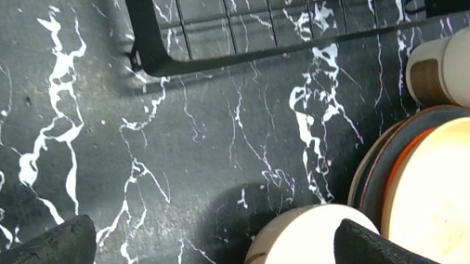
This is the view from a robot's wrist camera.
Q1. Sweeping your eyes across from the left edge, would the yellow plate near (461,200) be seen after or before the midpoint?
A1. after

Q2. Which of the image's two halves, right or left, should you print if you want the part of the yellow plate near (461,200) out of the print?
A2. left

